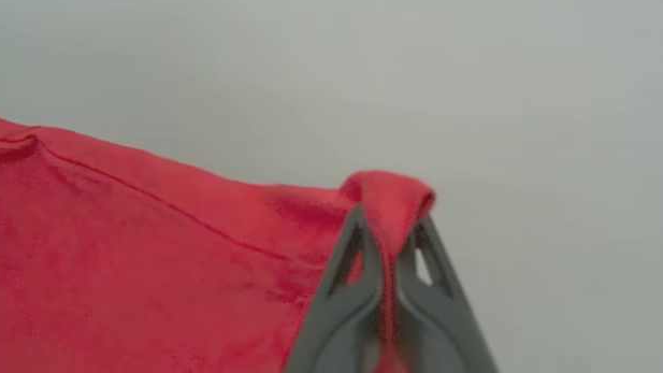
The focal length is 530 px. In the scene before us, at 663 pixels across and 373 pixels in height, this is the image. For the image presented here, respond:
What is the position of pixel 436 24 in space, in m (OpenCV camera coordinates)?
(0.076, -0.118, 0.375)

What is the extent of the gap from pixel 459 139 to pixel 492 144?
0.03 metres

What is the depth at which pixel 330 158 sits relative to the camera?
1.541 ft

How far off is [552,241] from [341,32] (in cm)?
23.8

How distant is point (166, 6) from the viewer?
47.7 cm

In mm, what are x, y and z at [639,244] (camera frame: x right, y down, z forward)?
(235, 44, 379)

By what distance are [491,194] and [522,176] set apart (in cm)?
3.0

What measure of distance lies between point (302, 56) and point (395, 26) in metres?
0.09

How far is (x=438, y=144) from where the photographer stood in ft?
1.37

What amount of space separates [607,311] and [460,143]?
18.9 cm

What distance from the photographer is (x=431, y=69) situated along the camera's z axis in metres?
0.39

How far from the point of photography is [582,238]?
0.40 meters

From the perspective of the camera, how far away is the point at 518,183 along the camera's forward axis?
1.313ft

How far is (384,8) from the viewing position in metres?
0.39

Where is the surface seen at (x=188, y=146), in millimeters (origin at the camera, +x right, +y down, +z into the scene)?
(-142, -41, 542)

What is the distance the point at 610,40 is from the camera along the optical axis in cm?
32.8

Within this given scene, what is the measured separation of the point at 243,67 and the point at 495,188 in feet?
0.79

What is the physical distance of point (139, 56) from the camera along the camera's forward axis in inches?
20.37
